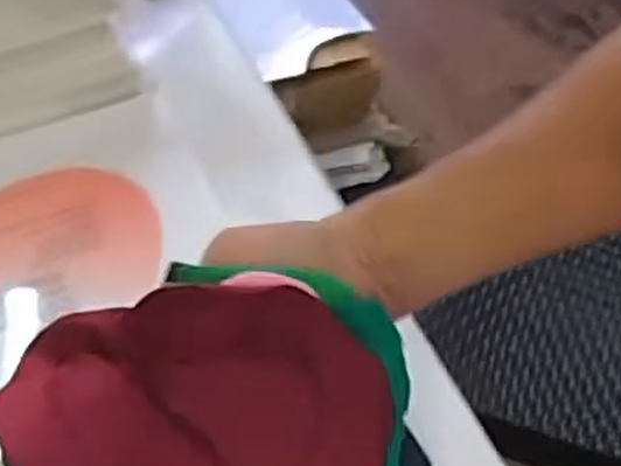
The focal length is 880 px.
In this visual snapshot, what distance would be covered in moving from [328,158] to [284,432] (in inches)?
48.37

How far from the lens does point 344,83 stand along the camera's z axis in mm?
1486

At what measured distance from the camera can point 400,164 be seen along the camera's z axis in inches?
70.12

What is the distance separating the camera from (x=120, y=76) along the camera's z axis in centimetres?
69.5

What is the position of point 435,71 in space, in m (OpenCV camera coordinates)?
(0.308, -0.393, 2.154)

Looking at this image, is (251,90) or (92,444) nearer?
(92,444)

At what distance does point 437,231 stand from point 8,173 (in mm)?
415

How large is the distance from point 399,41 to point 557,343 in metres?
1.332

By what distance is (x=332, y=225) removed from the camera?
0.422 metres

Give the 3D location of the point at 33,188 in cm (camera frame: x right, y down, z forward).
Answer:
(-19.8, -3.1, 63.8)

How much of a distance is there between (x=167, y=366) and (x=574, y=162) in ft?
0.672

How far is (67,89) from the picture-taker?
0.681 meters

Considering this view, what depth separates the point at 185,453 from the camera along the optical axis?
0.392 metres

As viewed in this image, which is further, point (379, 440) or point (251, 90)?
point (251, 90)

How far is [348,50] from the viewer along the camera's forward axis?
1489 mm

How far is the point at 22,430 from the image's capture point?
1.228ft

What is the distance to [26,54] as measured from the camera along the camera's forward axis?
0.657m

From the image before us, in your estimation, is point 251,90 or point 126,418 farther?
point 251,90

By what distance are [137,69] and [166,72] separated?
33 millimetres

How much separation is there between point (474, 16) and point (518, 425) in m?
1.489

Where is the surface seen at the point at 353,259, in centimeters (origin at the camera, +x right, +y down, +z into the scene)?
(2.1, 1.3, 42.0)
